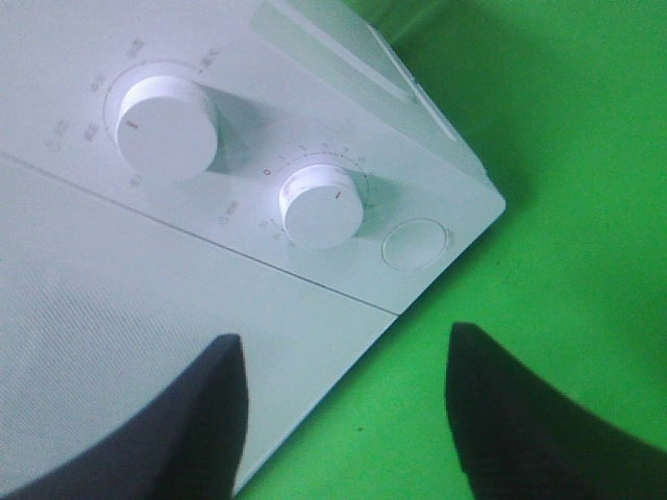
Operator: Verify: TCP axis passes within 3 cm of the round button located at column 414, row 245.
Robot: no
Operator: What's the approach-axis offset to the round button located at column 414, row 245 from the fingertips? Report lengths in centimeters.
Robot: Something like 14.4 cm.
